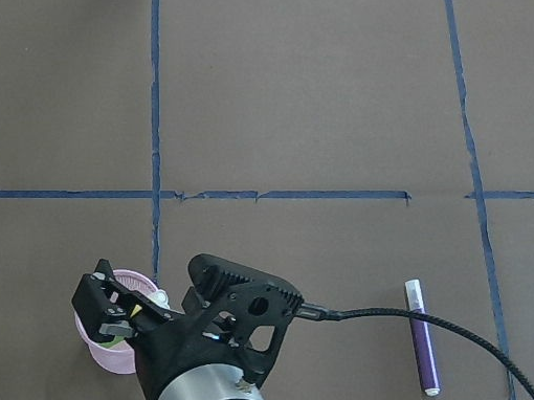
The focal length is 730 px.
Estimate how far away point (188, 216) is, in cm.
89.2
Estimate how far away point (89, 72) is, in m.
0.965
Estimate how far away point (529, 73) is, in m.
0.972
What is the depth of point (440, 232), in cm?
88.8
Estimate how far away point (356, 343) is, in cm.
83.1
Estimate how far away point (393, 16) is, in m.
0.994
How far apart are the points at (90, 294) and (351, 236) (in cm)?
42.7
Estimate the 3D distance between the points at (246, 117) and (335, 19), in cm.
19.9
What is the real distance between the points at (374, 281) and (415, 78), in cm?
30.3
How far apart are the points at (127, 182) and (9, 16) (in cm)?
29.9
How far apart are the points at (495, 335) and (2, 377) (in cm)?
56.1
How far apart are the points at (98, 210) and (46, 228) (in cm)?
6.7
